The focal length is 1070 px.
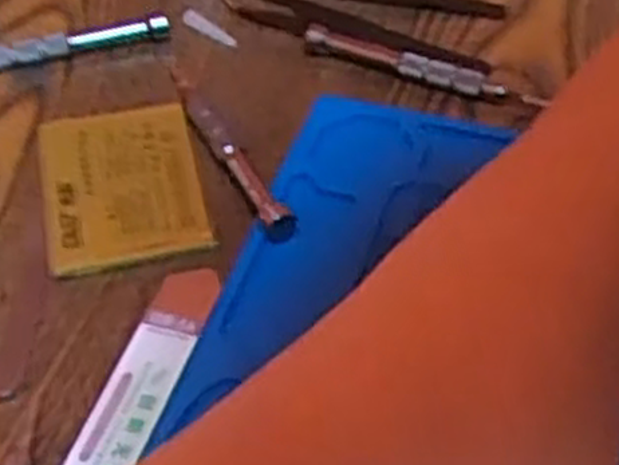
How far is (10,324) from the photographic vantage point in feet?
1.17

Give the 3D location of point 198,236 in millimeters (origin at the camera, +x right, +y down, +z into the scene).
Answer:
(-38, 1, 372)

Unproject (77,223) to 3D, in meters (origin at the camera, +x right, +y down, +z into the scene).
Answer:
(-0.081, -0.003, 0.376)

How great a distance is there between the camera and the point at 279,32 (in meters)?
0.45

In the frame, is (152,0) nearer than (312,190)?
No

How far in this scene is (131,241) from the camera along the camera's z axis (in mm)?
370

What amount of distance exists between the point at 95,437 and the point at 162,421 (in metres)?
0.02

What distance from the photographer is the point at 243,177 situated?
0.39 metres

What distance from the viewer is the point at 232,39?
1.459ft

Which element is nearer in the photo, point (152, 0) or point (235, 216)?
point (235, 216)

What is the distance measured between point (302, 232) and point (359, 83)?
86 millimetres

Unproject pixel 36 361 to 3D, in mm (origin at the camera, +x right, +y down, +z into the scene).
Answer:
(-86, 41, 345)

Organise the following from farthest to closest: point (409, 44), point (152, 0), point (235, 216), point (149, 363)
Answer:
point (152, 0), point (409, 44), point (235, 216), point (149, 363)

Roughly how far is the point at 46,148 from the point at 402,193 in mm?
134

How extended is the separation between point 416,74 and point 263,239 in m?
0.10

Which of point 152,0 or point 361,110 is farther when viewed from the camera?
point 152,0

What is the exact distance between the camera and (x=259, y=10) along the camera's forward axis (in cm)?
45.1

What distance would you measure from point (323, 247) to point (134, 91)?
109mm

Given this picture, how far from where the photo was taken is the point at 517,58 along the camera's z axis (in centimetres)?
42.7

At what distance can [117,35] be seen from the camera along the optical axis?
0.44m

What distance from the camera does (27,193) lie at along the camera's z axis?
39.2cm

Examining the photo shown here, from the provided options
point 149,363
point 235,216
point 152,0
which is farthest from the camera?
point 152,0

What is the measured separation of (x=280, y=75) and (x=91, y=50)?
7.9 cm
